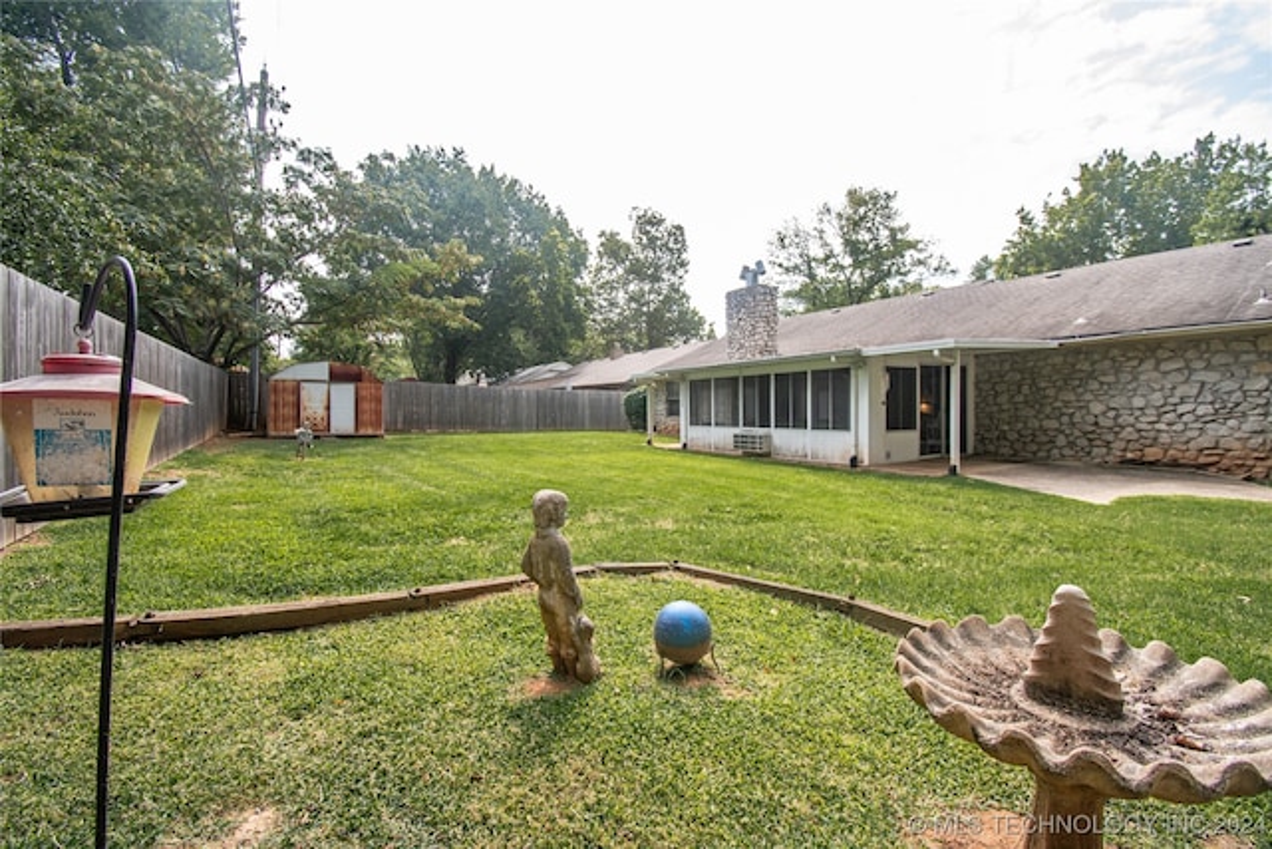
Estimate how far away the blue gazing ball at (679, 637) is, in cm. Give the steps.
Endpoints: (682, 600), (683, 666)
Physical size ≈ 30.5 cm
Size in the image = √((683 - 682)² + (666 - 600)²) = 66 px
Focal length ≈ 590 px
Distance from the camera = focal length × physical size / size in the image = 590 × 30.5 / 66 = 272.7 cm
